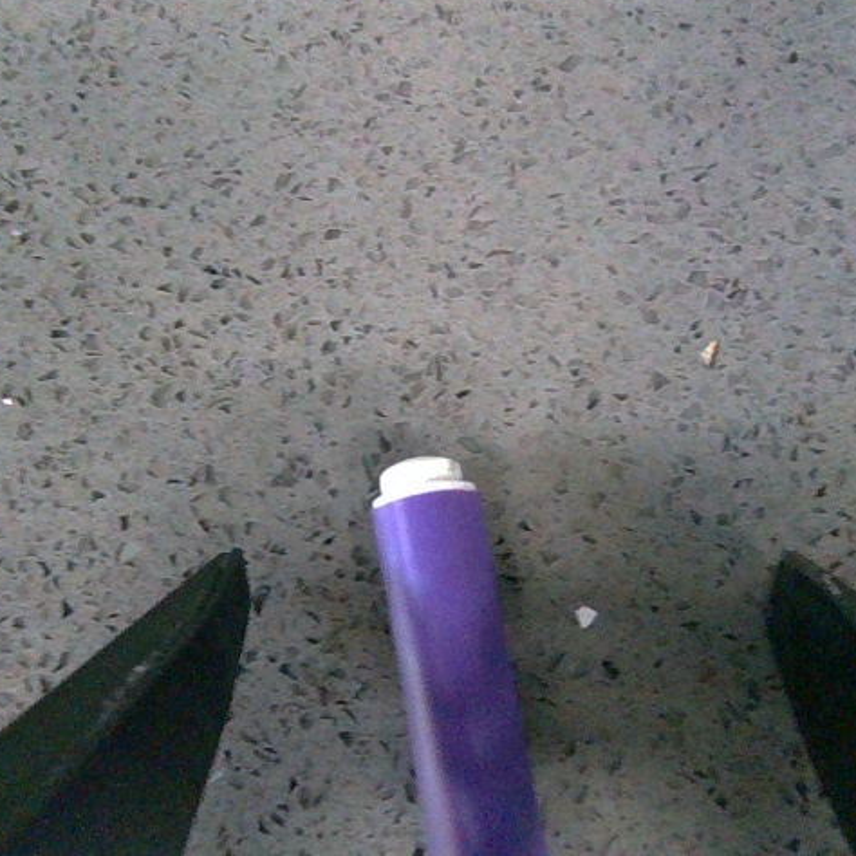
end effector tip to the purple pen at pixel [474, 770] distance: 0.024m
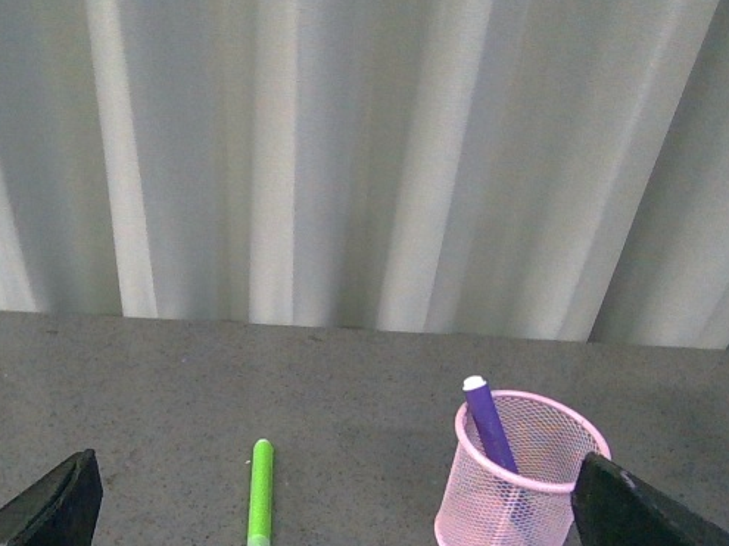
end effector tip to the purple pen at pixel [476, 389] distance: 0.289m
